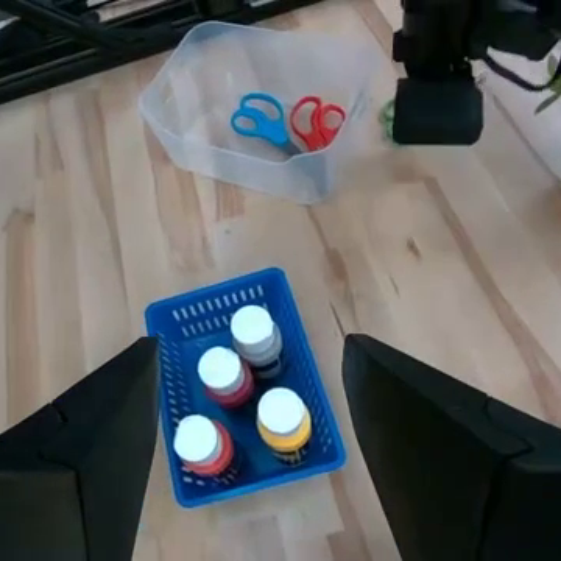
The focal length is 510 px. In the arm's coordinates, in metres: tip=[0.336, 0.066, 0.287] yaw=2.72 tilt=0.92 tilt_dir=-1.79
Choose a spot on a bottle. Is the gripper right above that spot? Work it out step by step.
Bottle: pixel (257, 343)
Spot straight below the gripper: (340, 511)
Offset right in the picture: about -0.035 m
Offset up in the picture: about 0.091 m
Picture right, in the arm's axes = (cos(yaw), sin(yaw)) = (cos(2.72), sin(2.72)) = (-0.912, 0.409)
Picture up, in the arm's axes = (-sin(yaw), cos(yaw)) = (-0.409, -0.912)
Move = offset right * picture right + offset up * picture up = -0.035 * (-0.912, 0.409) + 0.091 * (-0.409, -0.912) = (-0.005, -0.097) m
Target = tip + move = (0.336, 0.066) + (-0.005, -0.097) = (0.331, -0.031) m
Length of the move = sqrt((-0.005)^2 + (-0.097)^2) = 0.097 m
Lined up (within 0.02 m)? 0.097 >= 0.02, so no
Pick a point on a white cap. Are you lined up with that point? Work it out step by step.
White cap: pixel (282, 407)
Spot straight below the gripper: (340, 511)
Offset right in the picture: about -0.022 m
Offset up in the picture: about 0.047 m
Picture right, in the arm's axes = (cos(yaw), sin(yaw)) = (cos(2.72), sin(2.72)) = (-0.912, 0.409)
Picture up, in the arm's axes = (-sin(yaw), cos(yaw)) = (-0.409, -0.912)
Move = offset right * picture right + offset up * picture up = -0.022 * (-0.912, 0.409) + 0.047 * (-0.409, -0.912) = (0.001, -0.052) m
Target = tip + move = (0.336, 0.066) + (0.001, -0.052) = (0.337, 0.014) m
Length of the move = sqrt(0.001^2 + (-0.052)^2) = 0.052 m
Lined up (within 0.02 m)? 0.052 >= 0.02, so no
